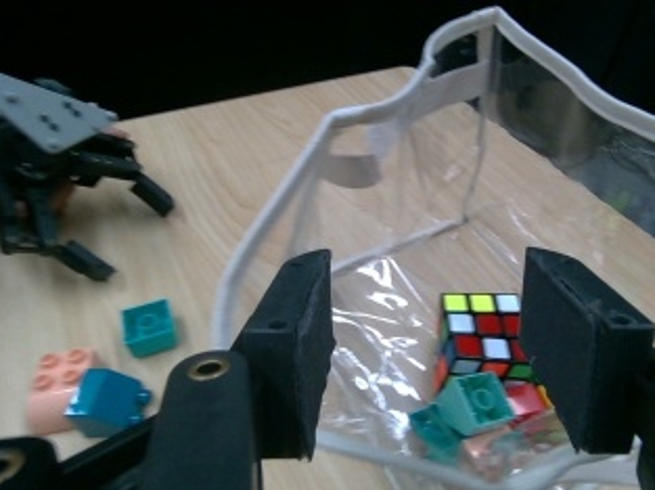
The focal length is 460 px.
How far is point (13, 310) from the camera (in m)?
0.344
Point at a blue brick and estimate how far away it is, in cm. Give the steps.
Position in the image: (149, 325)
Edges: (142, 306), (154, 353)
Span in the image = √((154 − 142)² + (353 − 306)²) = 49 px
Physical span ≈ 3.6 cm
Depth = focal length × physical span ÷ span in the image = 460 × 3.6 ÷ 49 = 33.8 cm
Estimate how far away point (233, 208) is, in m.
0.448
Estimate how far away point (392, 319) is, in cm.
36.8
